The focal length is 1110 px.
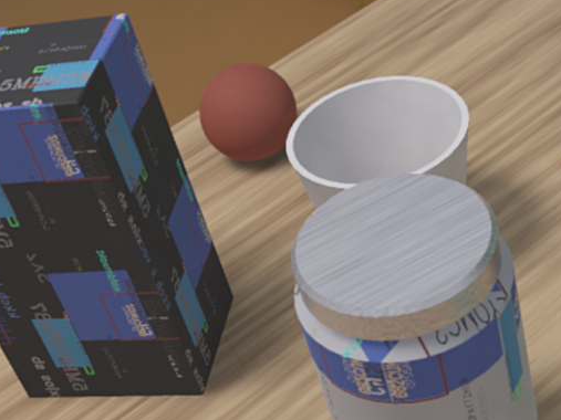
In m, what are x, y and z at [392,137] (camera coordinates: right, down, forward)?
(0.057, -0.037, 0.564)

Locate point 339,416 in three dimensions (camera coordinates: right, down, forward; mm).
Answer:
(21, 74, 404)

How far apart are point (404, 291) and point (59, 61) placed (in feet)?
0.58

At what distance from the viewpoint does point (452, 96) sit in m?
0.52

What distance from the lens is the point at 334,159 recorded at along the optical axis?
55.9cm

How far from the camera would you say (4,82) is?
17.44 inches

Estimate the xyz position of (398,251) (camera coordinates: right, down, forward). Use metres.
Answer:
(0.040, 0.014, 0.372)

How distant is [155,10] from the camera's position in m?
2.27

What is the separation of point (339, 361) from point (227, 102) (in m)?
0.27

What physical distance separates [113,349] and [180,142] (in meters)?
0.21

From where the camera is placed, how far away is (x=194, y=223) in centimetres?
52.2

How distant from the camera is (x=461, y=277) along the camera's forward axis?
1.165 ft

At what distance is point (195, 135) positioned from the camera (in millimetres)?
692

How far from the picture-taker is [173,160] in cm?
50.3

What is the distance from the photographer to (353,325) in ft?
1.18
